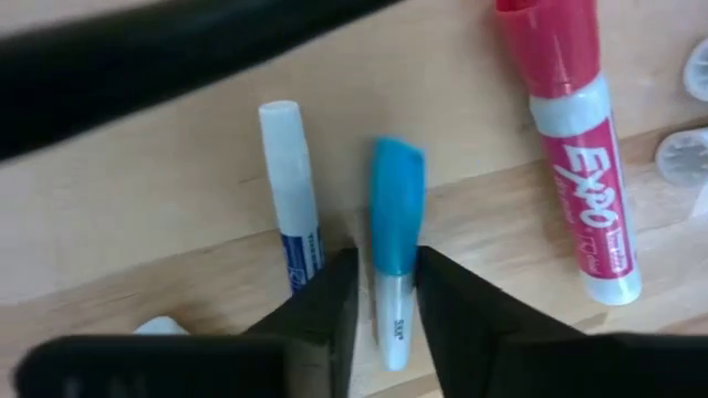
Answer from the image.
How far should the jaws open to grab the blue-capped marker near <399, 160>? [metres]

0.012 metres

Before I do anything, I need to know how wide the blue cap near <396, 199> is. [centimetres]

1.4 centimetres

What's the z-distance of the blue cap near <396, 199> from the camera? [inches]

3.6 inches

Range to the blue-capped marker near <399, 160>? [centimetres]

8.7 centimetres

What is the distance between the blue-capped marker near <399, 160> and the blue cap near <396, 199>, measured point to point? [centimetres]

1.0 centimetres

